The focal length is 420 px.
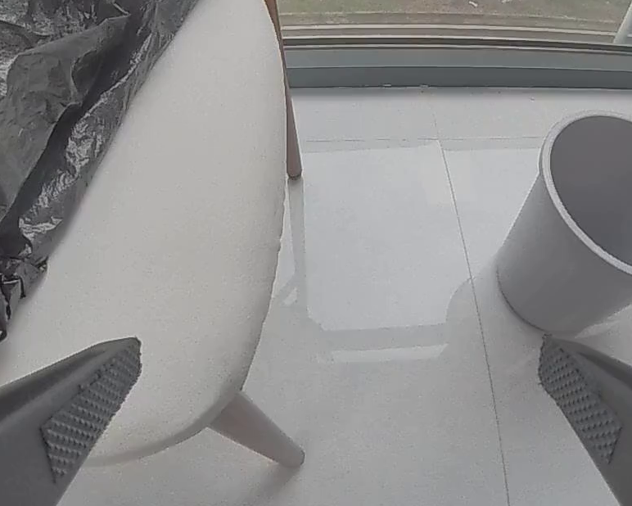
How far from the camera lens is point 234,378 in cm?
14.6

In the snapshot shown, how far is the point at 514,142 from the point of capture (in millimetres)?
726

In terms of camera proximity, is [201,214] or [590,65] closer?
[201,214]

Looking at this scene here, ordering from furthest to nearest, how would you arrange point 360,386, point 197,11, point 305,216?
point 305,216 > point 360,386 > point 197,11

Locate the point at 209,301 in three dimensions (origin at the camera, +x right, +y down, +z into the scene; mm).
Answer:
(-35, 17, 142)

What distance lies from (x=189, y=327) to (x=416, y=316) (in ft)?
1.617

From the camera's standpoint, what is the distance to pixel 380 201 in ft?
2.230

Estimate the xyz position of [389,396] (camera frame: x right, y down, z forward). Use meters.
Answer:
(0.092, 0.186, 0.547)

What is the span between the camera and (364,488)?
0.497 metres

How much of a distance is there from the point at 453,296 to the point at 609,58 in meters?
0.683

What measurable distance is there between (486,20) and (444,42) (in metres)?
0.105

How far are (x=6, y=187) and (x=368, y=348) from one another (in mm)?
511

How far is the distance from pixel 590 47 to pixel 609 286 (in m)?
0.703

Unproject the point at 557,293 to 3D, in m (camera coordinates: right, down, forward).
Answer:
(0.277, 0.058, 0.463)

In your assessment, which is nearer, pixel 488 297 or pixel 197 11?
pixel 197 11

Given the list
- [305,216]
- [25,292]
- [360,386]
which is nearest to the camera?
[25,292]

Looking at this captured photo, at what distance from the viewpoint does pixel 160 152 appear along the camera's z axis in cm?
15.7

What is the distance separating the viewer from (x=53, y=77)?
122 millimetres

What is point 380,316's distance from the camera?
594mm

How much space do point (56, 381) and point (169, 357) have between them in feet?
0.196

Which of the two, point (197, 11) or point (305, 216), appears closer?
point (197, 11)

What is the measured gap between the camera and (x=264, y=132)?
0.176 metres

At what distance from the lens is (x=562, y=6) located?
70.9 cm
